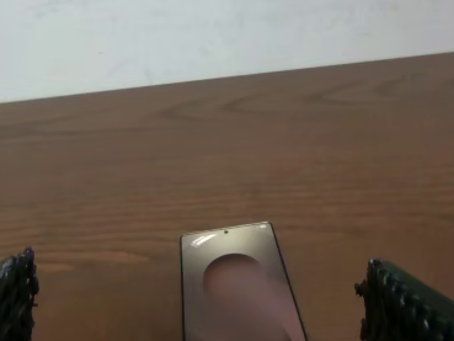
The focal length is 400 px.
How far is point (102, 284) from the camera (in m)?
0.304
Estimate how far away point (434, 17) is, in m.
0.599
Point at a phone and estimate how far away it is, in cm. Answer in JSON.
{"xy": [241, 313], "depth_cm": 26.4}
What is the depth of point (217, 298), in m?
0.279
